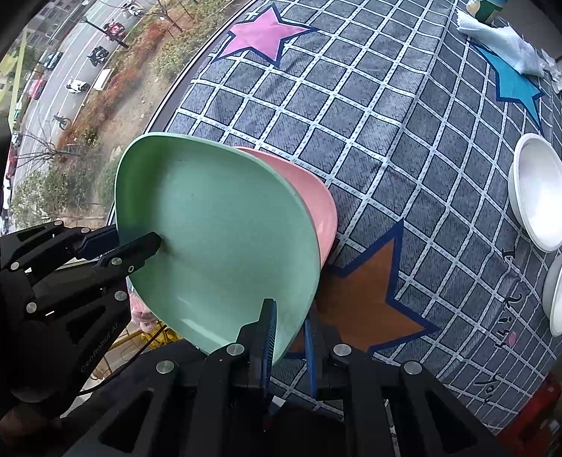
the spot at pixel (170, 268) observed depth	14.9 centimeters
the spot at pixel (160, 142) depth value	10.4 centimeters
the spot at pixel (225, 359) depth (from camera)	6.9 centimeters
